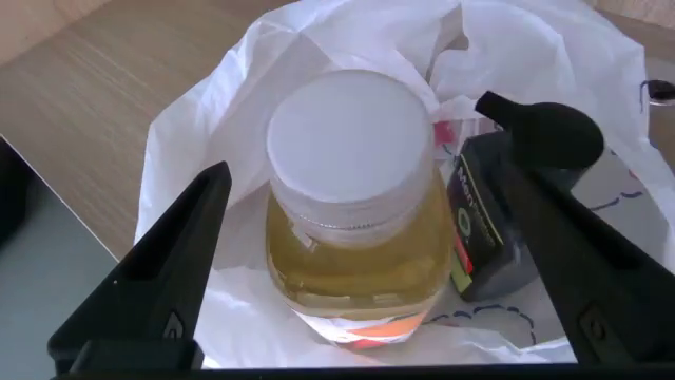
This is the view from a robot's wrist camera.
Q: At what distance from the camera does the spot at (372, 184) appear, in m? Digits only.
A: 0.083
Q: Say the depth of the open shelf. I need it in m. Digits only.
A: not in this picture
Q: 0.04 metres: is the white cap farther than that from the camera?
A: yes
